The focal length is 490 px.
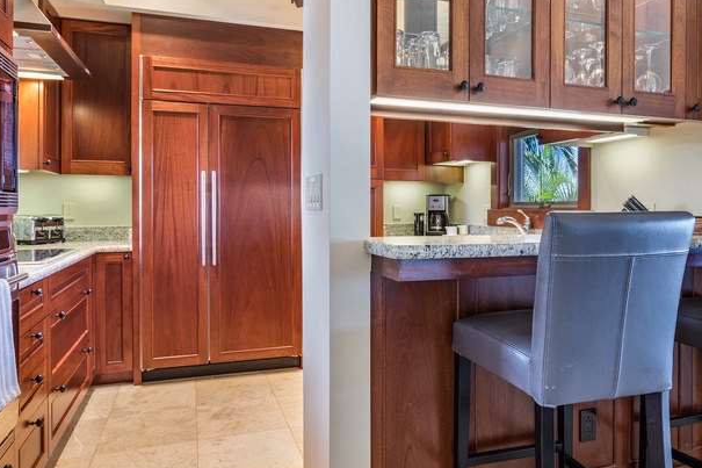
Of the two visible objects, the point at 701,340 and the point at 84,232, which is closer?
the point at 701,340

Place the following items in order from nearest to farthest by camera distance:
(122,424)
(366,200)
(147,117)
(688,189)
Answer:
(366,200)
(688,189)
(122,424)
(147,117)

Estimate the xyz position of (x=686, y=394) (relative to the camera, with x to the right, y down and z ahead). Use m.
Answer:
(1.40, 0.67, 1.99)

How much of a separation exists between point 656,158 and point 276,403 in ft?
8.45

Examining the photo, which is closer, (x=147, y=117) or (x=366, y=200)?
(x=366, y=200)

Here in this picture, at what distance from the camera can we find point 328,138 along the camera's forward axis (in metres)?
1.55

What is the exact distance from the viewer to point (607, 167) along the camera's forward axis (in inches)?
104

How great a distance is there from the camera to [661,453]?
1.29 meters

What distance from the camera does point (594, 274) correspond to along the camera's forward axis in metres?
1.16

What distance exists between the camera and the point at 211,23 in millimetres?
3574

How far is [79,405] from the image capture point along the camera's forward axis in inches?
121

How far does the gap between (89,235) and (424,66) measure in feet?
10.5

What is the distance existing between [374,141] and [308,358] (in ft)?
8.45

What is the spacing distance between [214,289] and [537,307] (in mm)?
2773

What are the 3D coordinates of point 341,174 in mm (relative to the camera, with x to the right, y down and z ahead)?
(-26, -189, 1550)

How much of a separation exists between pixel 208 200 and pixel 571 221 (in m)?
2.83

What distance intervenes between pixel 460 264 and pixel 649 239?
0.49 metres

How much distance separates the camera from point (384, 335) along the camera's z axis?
1.64 metres

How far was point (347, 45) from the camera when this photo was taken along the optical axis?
5.03 ft

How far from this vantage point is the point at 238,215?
359cm

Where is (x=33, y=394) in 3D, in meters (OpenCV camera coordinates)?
(-1.25, 0.63, 2.05)

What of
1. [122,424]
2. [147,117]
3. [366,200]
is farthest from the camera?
[147,117]

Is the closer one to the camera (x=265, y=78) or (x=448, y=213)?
(x=265, y=78)
